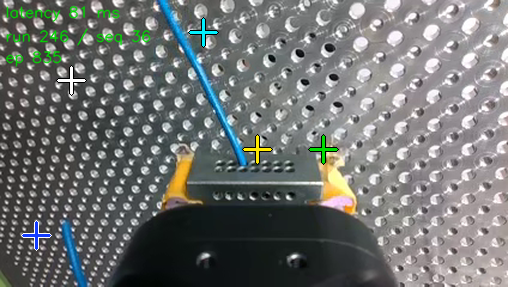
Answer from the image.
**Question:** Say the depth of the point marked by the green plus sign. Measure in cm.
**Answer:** 26.5 centimeters

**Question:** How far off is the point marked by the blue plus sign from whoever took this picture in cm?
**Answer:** 44.1 centimeters

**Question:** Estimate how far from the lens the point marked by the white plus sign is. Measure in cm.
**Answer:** 30.3 centimeters

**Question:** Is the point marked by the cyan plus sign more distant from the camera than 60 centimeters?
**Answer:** no

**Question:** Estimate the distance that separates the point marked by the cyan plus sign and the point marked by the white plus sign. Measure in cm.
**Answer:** 13.2 centimeters

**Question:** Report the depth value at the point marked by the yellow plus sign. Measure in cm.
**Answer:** 28.3 centimeters

